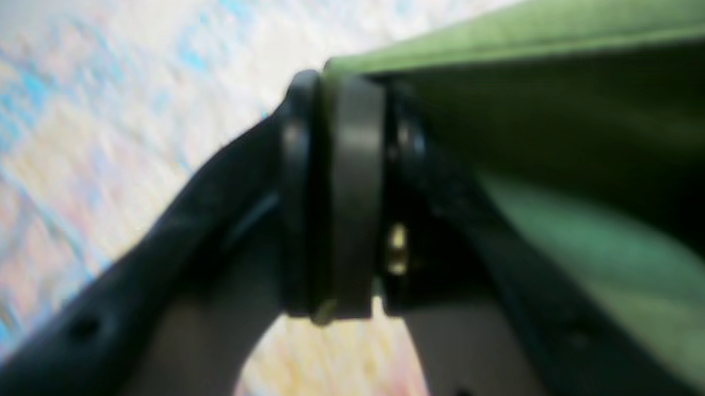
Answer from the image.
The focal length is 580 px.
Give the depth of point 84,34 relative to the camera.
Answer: About 27.1 in.
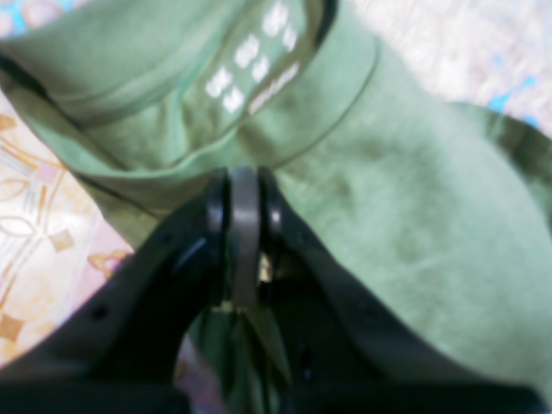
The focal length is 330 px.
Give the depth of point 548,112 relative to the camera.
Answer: About 9.6 in.
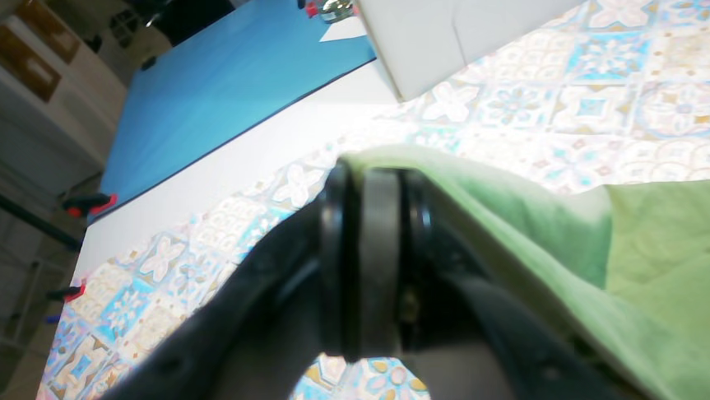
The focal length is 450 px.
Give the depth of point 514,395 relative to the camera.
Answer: About 2.2 in.
